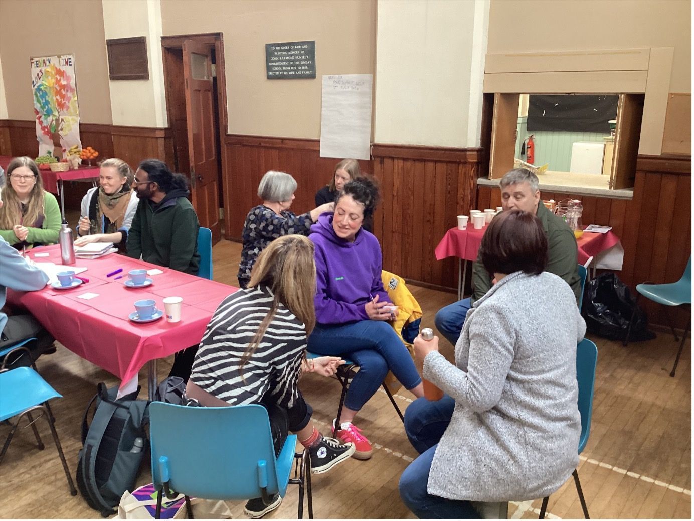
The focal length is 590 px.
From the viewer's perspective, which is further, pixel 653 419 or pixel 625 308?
pixel 625 308

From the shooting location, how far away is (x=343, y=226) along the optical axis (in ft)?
8.61

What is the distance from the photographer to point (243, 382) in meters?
1.78

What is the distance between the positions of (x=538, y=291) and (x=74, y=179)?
625 cm

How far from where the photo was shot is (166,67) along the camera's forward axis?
6.48m

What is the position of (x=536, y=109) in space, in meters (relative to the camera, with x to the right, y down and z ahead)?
(2.14, -1.70, 6.66)

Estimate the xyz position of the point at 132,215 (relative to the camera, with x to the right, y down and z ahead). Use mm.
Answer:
(-1338, -280, 3676)

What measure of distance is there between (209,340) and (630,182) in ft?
11.4

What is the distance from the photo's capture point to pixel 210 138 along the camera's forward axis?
6191 mm

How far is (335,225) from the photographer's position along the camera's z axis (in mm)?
2650

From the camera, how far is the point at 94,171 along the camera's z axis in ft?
22.5

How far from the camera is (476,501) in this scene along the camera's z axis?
1.64m

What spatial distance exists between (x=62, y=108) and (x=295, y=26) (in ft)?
13.4

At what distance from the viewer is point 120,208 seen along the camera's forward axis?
3656 millimetres

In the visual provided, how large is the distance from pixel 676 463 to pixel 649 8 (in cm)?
278

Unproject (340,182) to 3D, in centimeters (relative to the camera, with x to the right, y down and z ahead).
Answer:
(-4, -52, 393)

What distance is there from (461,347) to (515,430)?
25cm

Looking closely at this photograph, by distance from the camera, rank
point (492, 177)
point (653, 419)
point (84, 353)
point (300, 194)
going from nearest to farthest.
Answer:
point (84, 353) < point (653, 419) < point (492, 177) < point (300, 194)

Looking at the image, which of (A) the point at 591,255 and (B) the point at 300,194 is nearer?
(A) the point at 591,255

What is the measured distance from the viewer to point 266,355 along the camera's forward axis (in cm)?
178

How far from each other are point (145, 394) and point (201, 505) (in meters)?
1.11

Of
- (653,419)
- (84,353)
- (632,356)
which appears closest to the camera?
(84,353)
